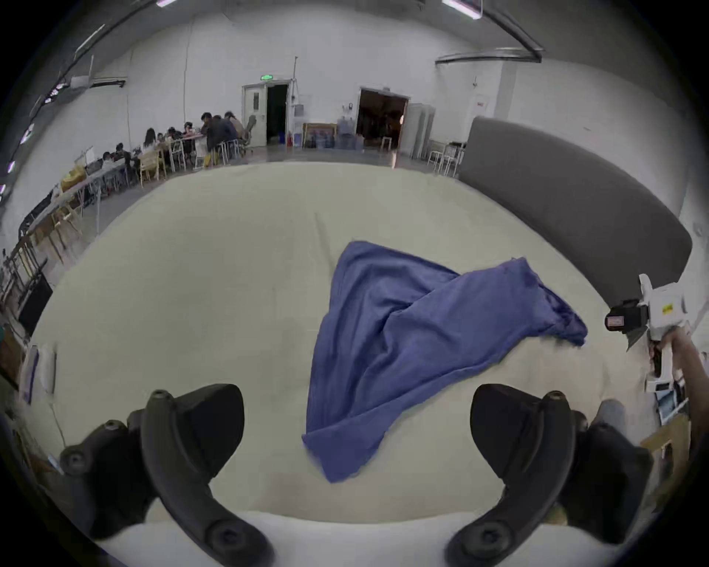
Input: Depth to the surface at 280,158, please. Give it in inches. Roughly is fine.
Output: 148
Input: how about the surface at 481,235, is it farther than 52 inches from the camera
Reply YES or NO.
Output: NO
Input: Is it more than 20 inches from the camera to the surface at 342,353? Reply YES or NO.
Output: NO
